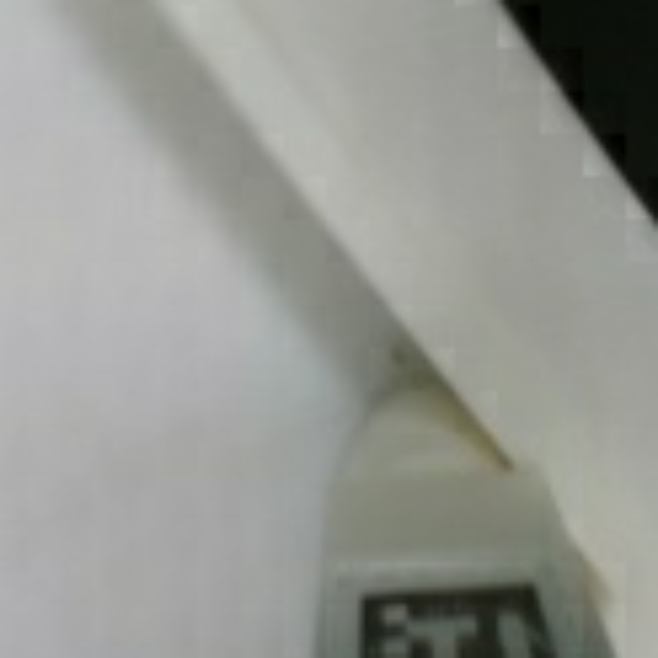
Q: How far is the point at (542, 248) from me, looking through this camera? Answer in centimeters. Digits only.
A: 11.2
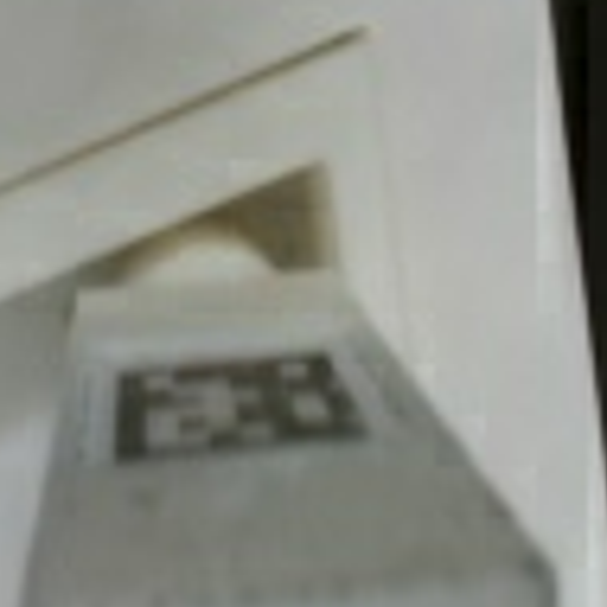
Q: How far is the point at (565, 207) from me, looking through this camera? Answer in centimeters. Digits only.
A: 12.2
